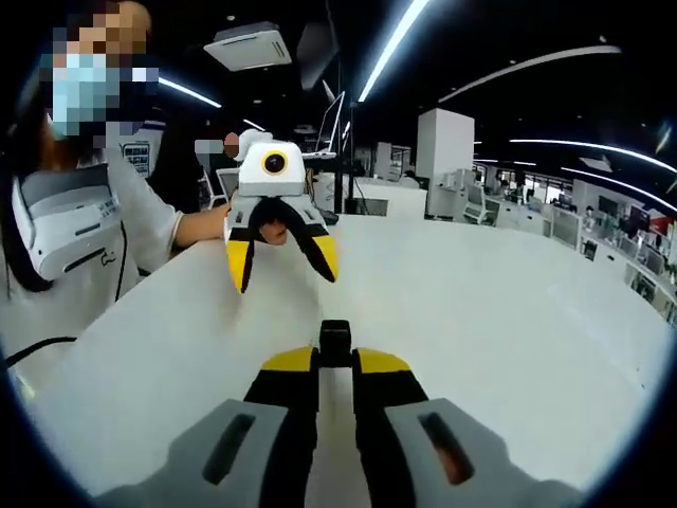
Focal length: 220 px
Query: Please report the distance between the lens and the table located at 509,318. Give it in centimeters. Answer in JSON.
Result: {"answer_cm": 19.1}
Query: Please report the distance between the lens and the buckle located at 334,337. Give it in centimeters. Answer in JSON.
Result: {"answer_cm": 13.5}
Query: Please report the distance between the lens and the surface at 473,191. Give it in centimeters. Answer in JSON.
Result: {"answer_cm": 281.6}
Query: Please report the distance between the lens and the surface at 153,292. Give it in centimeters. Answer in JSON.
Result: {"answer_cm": 20.2}
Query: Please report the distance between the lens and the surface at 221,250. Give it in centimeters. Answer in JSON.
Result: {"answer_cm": 34.7}
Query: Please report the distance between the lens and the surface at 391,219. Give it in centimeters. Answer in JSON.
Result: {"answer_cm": 63.5}
